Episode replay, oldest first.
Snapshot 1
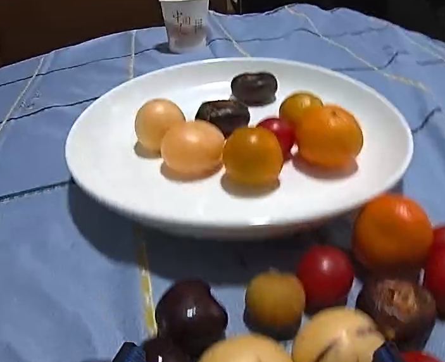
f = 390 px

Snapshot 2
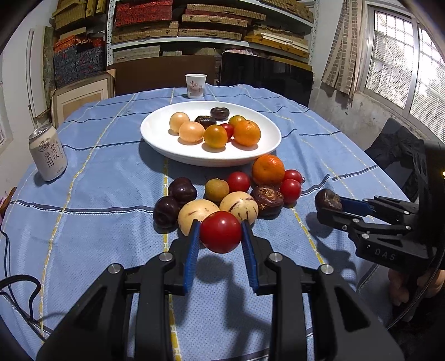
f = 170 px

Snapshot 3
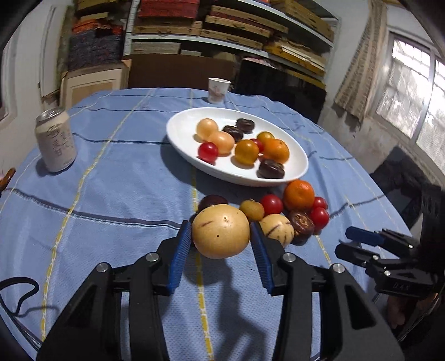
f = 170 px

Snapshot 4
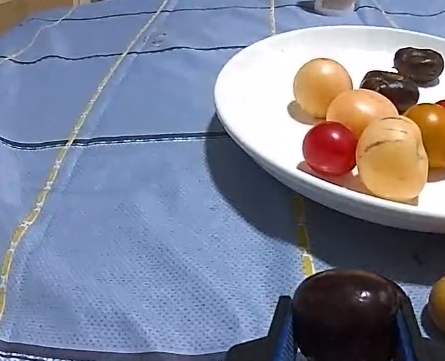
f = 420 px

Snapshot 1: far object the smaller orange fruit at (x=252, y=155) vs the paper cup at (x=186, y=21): The paper cup.
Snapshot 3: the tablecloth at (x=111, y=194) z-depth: 179 mm.
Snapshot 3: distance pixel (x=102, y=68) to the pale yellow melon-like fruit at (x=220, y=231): 1487 mm.
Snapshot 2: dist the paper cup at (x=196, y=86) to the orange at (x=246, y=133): 351 mm.
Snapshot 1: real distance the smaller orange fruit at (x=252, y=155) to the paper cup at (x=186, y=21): 351 mm.
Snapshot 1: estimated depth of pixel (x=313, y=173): 272 mm.
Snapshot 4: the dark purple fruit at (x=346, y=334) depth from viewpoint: 94 mm.
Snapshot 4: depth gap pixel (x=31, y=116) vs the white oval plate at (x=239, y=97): 62 mm.
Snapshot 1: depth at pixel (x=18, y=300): 201 mm.
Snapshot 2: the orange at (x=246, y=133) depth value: 271 mm.
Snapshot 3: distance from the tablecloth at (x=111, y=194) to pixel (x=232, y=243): 159 mm.
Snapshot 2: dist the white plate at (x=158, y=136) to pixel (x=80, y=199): 176 mm.
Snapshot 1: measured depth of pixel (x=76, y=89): 464 mm.
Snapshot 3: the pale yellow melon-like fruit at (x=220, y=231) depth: 111 mm.
